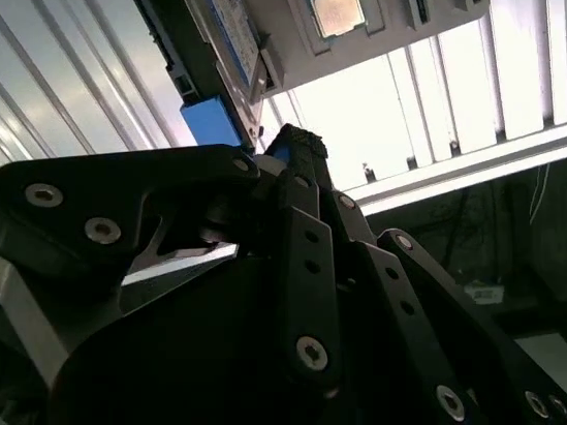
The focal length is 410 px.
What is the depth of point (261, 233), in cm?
10.7
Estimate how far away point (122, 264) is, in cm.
7.0
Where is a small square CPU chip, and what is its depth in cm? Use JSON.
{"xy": [334, 3], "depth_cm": 29.4}
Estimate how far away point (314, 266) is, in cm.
8.5
